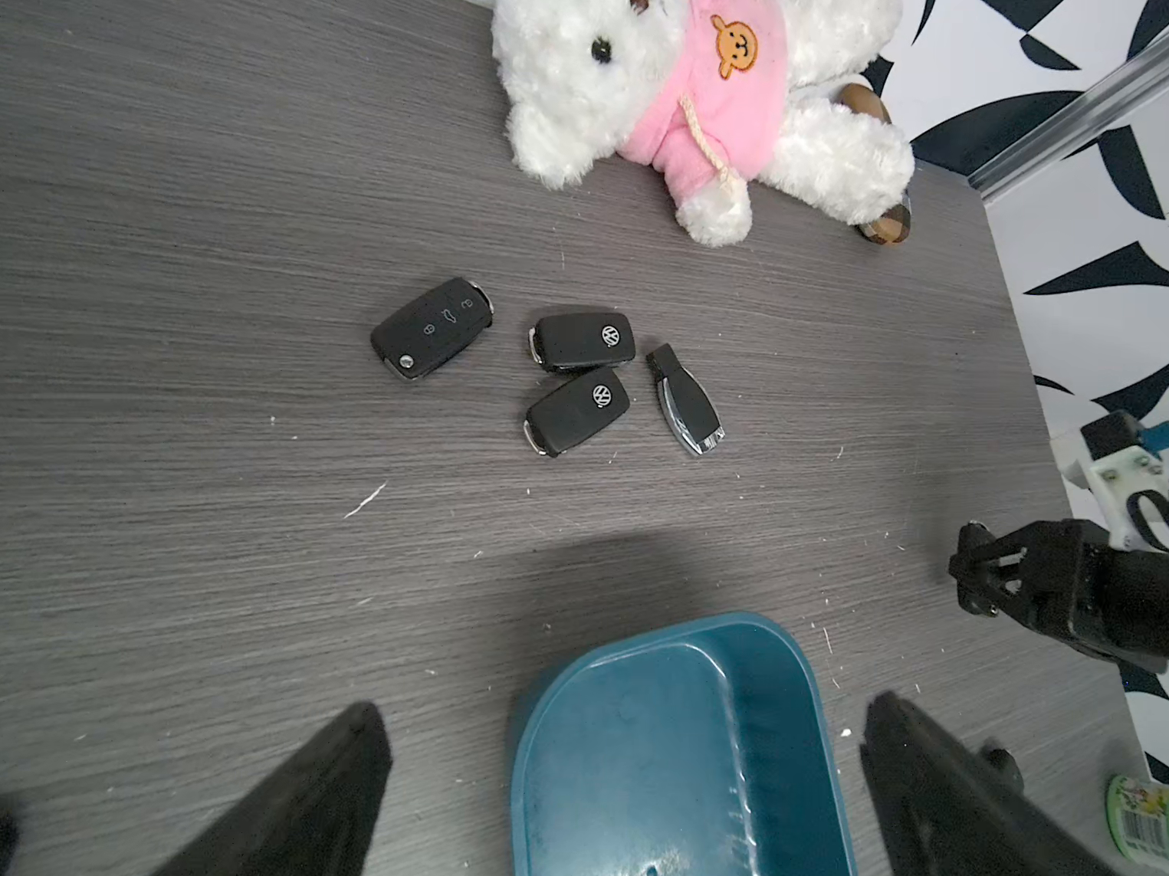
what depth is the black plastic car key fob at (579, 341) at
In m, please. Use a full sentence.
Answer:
The z-distance from the camera to the black plastic car key fob at (579, 341) is 0.323 meters.
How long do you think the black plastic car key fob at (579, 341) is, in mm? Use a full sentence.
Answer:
At full length, the black plastic car key fob at (579, 341) measures close to 70 millimeters.
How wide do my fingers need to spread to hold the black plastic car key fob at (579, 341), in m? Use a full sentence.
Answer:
The true width of the black plastic car key fob at (579, 341) is 0.035 meters.
